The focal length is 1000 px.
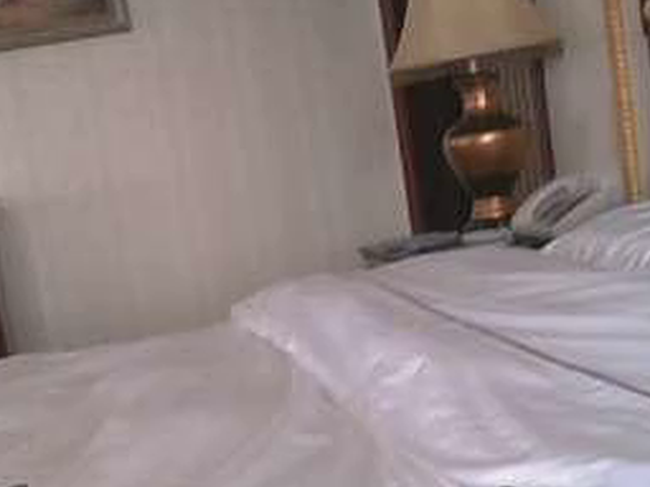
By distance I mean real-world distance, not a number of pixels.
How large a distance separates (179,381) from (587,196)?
132.8cm

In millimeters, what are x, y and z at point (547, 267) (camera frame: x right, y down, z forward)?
(306, 35, 1422)

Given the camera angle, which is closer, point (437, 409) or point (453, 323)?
point (437, 409)

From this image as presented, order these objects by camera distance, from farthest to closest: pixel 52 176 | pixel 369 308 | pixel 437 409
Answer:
pixel 52 176 → pixel 369 308 → pixel 437 409

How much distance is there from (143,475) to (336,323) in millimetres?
434

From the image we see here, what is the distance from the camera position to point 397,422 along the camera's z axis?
955 mm

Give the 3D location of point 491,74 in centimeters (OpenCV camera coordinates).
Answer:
(41.3, -42.3, 257.5)

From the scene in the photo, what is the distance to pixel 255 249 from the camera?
12.329ft

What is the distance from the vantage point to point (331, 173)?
3.821m

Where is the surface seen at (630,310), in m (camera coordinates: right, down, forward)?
(0.306, 0.069, 1.035)

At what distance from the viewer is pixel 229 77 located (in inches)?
145.58

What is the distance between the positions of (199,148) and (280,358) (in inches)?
95.78

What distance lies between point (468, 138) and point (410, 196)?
4.258ft

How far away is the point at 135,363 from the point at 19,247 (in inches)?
88.39

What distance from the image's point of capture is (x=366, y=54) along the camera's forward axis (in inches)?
150.85

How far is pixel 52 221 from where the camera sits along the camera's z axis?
355.1 centimetres

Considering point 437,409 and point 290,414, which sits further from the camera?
point 290,414

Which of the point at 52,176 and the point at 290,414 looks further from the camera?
the point at 52,176

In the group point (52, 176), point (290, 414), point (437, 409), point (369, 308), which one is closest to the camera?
point (437, 409)

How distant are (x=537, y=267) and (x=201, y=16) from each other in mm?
2491

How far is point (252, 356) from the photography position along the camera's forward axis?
4.546ft

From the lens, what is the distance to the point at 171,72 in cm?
363.9

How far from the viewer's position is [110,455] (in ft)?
3.183
